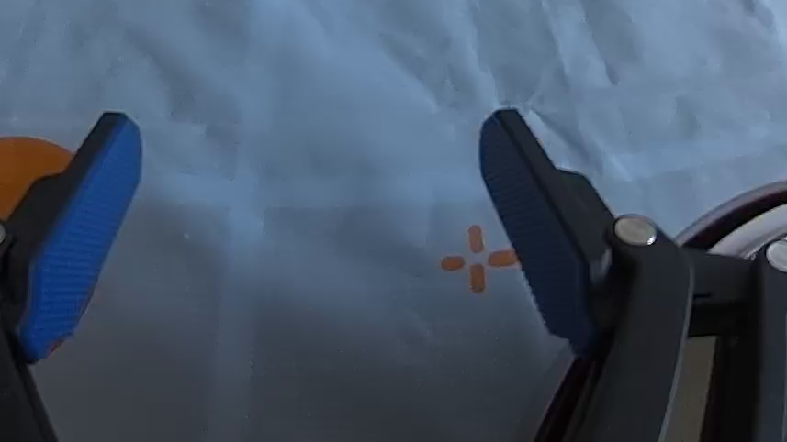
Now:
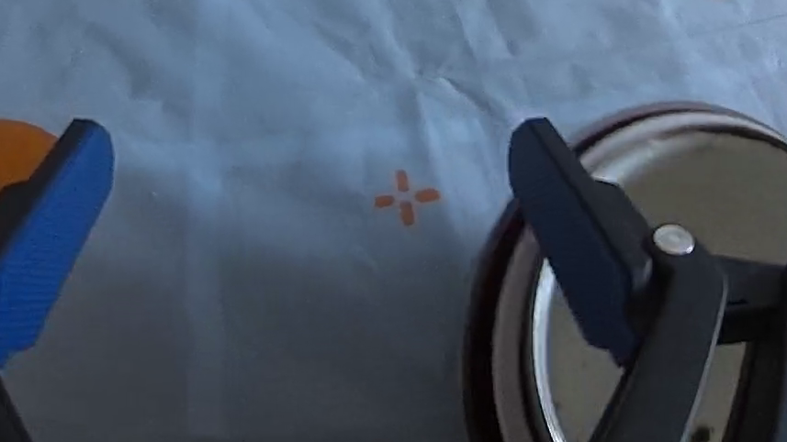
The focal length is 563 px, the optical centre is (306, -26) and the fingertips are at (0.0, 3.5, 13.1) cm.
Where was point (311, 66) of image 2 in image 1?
[377, 89]
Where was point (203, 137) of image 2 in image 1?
[248, 169]
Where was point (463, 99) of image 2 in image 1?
[552, 137]
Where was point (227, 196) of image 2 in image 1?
[268, 243]
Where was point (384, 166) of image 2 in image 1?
[455, 219]
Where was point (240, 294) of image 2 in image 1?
[273, 358]
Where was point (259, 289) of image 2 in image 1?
[296, 353]
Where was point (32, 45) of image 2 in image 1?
[67, 49]
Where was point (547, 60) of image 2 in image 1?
[650, 90]
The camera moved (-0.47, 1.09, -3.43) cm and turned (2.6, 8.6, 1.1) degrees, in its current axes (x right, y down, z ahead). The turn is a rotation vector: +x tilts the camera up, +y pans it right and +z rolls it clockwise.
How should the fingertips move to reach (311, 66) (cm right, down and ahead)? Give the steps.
Match in image 1: (377, 89)
Lens distortion: small
With the camera's turn undone = (377, 89) rotated by (-2.6, -8.6, -1.1) degrees = (295, 114)
Parallax in y = 114 - 66 = 48 px
Pixels from centre = 114 - (-26) = 140 px
Depth = (focal length * move down - pixels from centre * move ahead) / parallax = (563 * 1.09 - 140 * (-3.43)) / 48 = (613.67 - (-480.2)) / 48 = 1093.87 / 48 = 22.8 cm
Right of the camera = (x - centre x) * depth / focal length = (311 - 306) * 22.8 / 563 = 0.2 cm
Down from the camera = (y - centre y) * depth / focal length = (66 - (-26)) * 22.8 / 563 = 3.7 cm
From the fingertips = (right, down, depth) - fingertips = (0.2, 3.7, 22.8) - (0.0, 3.5, 13.1) = (0.2, 0.2, 9.7) cm
Between the fingers? no
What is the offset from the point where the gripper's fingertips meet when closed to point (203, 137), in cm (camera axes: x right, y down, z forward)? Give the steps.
Match in image 1: (248, 169)
Lens distortion: small
With the camera's turn undone = (248, 169) rotated by (-2.6, -8.6, -1.1) degrees = (163, 206)
Parallax in y = 206 - 137 = 69 px
Pixels from centre = 206 - (-26) = 232 px
Depth = (focal length * move down - pixels from centre * move ahead) / parallax = (563 * 1.09 - 232 * (-3.43)) / 69 = (613.67 - (-795.76)) / 69 = 1409.43 / 69 = 20.4 cm
Right of the camera ~ -3.9 cm
Down from the camera ~ 6.1 cm
From the fingertips = (right, down, depth) - fingertips = (-3.9, 6.1, 20.4) - (0.0, 3.5, 13.1) = (-3.9, 2.6, 7.3) cm
Between the fingers? no
